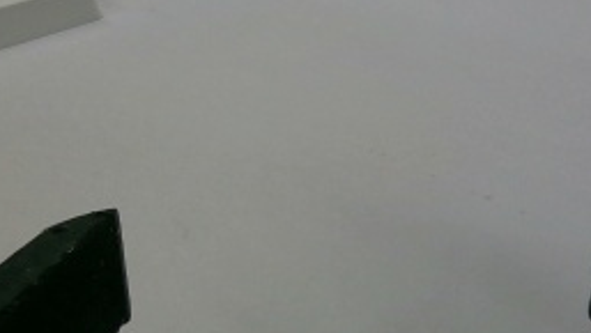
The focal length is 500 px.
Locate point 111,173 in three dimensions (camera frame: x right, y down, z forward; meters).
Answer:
(-0.080, 0.003, 0.220)

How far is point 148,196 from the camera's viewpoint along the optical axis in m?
0.21

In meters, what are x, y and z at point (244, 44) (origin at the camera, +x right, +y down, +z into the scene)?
(-0.029, -0.071, 0.298)

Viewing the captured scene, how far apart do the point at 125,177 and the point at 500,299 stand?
15.7 cm

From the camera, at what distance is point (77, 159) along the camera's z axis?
229 millimetres

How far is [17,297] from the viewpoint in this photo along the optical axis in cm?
6.5

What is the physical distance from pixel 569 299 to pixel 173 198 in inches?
5.94

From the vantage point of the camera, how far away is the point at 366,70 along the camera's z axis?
0.27 m

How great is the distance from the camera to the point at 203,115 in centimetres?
24.7

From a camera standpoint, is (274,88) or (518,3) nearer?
(274,88)

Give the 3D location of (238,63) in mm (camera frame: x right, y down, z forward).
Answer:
(-32, -57, 282)

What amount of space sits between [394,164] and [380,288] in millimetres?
64

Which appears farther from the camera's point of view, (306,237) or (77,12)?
(77,12)

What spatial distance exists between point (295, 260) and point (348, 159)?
0.06 metres

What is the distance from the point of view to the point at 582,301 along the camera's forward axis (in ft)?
0.52

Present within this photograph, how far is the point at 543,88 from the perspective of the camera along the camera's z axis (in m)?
0.25

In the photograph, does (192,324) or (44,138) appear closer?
(192,324)

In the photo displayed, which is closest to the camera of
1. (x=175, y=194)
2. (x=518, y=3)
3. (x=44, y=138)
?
(x=175, y=194)

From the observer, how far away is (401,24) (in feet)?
1.00

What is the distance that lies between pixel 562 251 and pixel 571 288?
0.053ft

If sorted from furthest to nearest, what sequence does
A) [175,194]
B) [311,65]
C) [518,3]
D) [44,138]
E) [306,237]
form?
[518,3]
[311,65]
[44,138]
[175,194]
[306,237]

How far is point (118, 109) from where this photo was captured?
25.6 centimetres

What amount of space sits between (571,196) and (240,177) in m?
0.13
